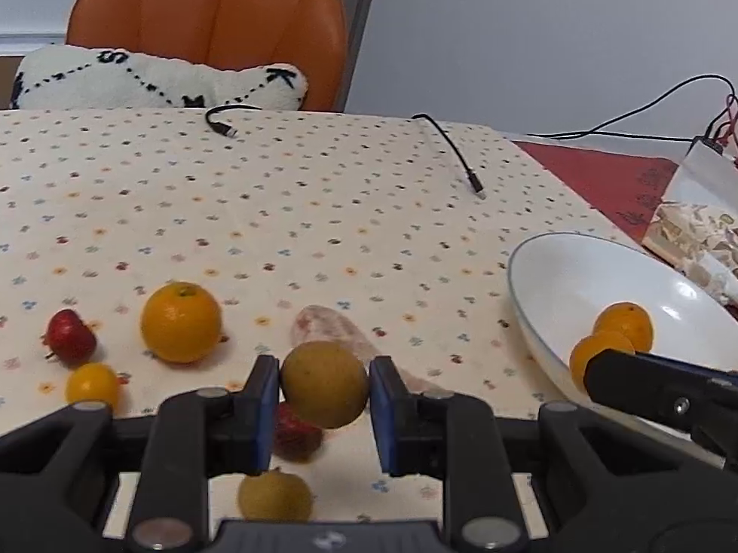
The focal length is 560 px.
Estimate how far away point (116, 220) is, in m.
0.35
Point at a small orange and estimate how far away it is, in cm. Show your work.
Location: (181, 316)
Edge pixels: (140, 323), (221, 323)
Span in pixels = 221 - 140 = 81 px
Real span ≈ 3.8 cm
Distance from the camera = focal length × real span / span in pixels = 560 × 3.8 / 81 = 26.3 cm
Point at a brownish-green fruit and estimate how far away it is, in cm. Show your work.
Location: (323, 380)
Edge pixels: (324, 341), (324, 428)
Span in pixels = 428 - 341 = 87 px
Real span ≈ 2.4 cm
Distance from the camera = focal length × real span / span in pixels = 560 × 2.4 / 87 = 15.4 cm
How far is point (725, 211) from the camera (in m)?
0.45
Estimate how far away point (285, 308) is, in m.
0.31
